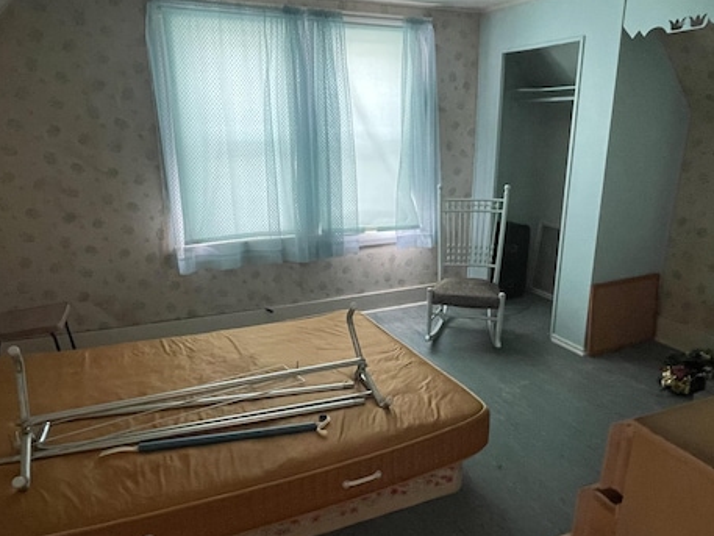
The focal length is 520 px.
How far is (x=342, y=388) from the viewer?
7.26 feet

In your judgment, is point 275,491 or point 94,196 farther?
point 94,196

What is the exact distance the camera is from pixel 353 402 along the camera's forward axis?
2.06 meters

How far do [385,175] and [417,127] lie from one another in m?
0.44

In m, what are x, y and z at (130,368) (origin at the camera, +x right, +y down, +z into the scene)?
(-1.04, 0.47, 2.43)

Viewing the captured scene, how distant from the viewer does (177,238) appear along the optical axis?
3.56 m

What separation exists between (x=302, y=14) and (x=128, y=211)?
5.70ft

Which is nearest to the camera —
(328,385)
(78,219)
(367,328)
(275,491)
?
(275,491)

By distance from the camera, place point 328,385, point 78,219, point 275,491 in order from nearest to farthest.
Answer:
point 275,491 < point 328,385 < point 78,219

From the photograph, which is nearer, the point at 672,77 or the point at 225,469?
the point at 225,469

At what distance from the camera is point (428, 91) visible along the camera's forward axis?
3.99m

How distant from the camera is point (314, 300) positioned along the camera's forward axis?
13.5ft

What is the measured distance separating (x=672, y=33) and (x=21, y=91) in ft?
12.5

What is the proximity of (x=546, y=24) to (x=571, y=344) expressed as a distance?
217 cm

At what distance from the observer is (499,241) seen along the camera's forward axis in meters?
3.82

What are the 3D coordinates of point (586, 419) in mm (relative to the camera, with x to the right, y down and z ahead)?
(1221, 806, 2651)

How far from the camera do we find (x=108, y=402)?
2.13 metres

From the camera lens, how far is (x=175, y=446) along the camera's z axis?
1808 mm

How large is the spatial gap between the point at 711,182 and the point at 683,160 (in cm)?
24

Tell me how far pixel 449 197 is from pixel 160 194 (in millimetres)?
2265

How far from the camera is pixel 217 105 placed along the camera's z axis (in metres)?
3.51

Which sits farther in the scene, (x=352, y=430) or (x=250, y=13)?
(x=250, y=13)

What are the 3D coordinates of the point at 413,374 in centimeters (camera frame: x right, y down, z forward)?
(26, 49, 233)
